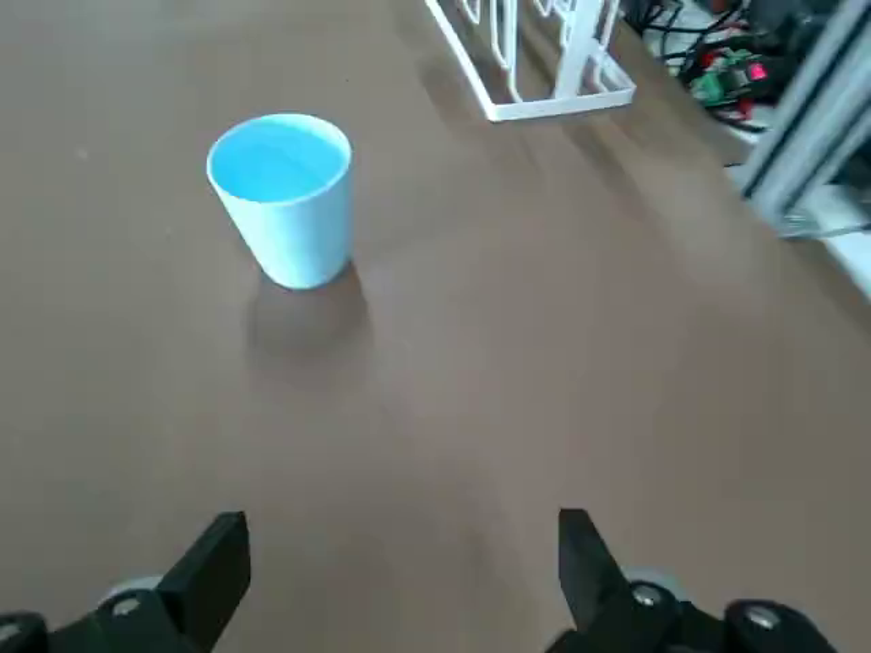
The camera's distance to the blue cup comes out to 31.7 cm.
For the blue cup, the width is 6.5 cm.
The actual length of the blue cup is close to 9.7 cm.
